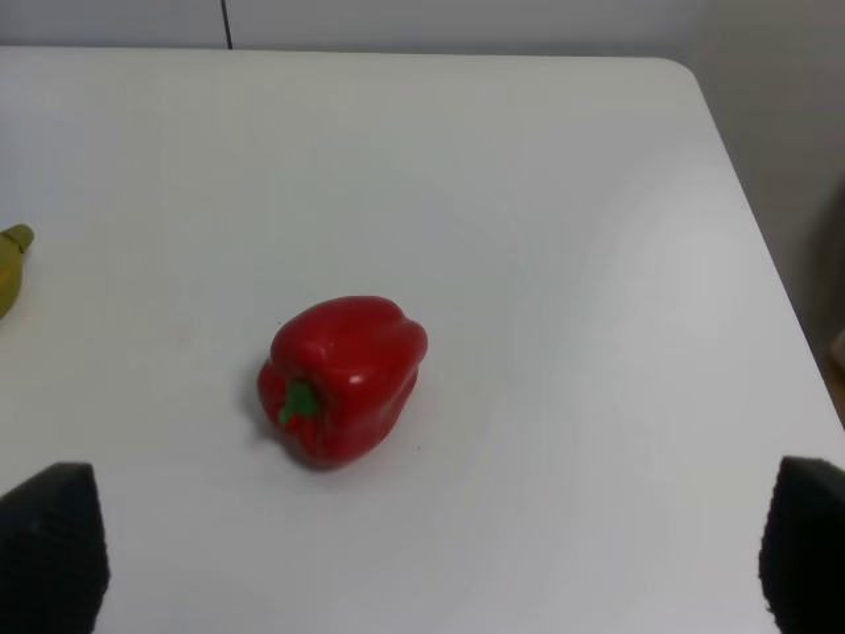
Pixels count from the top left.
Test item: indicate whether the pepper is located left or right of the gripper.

left

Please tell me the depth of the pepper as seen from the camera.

37 centimeters

